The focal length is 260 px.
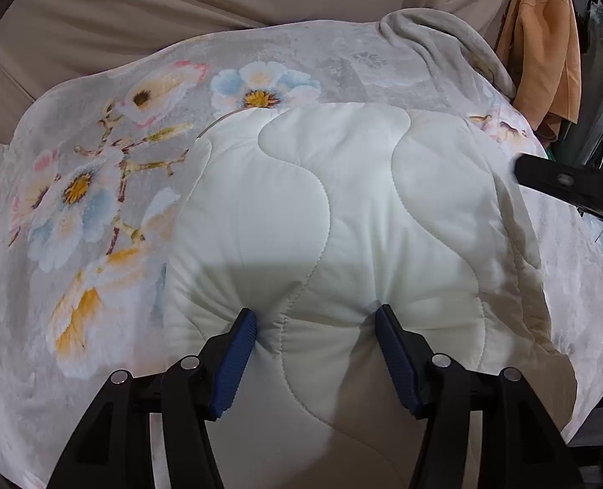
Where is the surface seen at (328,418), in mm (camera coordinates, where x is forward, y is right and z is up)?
(100, 11, -80)

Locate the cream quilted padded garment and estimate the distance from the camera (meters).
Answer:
(340, 241), 0.121 meters

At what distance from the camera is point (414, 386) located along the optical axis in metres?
0.064

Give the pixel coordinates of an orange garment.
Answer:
(542, 52)

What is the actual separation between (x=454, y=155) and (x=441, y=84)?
0.398 m

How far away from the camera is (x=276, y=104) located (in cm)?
34.4

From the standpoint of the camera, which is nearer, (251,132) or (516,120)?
(251,132)

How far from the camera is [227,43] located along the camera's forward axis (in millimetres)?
392

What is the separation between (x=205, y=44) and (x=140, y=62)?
6.60 inches

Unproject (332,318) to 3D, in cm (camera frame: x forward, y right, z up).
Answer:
(11.6, 1.4, -3.4)

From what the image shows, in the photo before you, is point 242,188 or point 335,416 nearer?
point 335,416

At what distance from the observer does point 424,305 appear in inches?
4.49

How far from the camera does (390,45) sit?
0.399 metres

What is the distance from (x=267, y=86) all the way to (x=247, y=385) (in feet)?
1.318

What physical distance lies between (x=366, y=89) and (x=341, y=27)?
0.251 metres

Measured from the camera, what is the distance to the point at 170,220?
0.257m

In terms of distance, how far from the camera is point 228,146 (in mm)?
158

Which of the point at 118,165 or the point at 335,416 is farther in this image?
the point at 118,165

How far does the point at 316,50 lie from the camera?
394 mm
